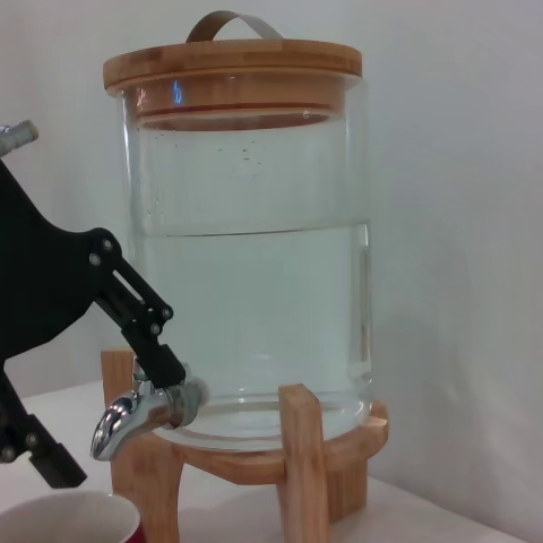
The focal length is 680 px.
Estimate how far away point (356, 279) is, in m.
0.41
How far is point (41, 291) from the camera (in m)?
0.27
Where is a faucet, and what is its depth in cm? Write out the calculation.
Location: (140, 413)
Endpoints: (92, 434), (204, 384)
Size in the image = sqrt((204 - 92)**2 + (434 - 384)**2) = 123 px
Real size ~ 6.7 cm
Distance = focal length * real size / size in the image = 680 * 6.7 / 123 = 37.0 cm
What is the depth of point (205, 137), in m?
0.37
